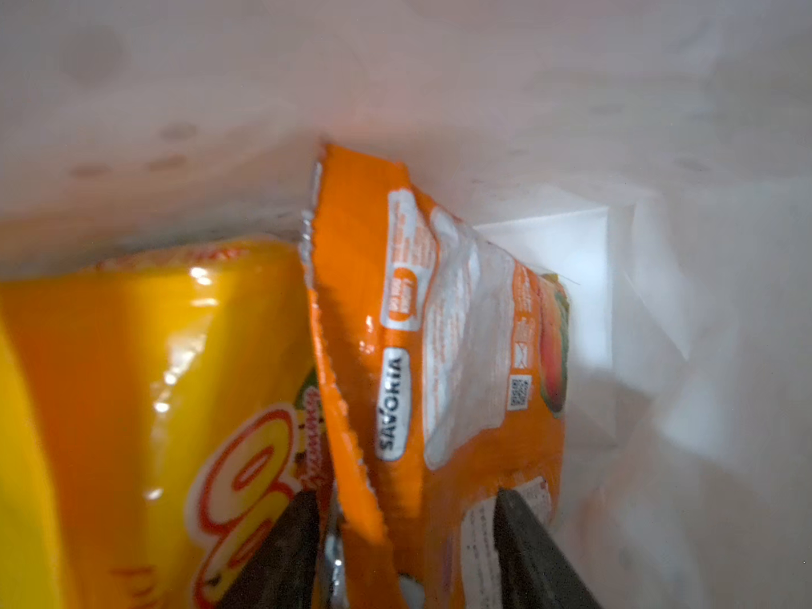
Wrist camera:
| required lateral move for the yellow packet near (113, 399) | Left. |
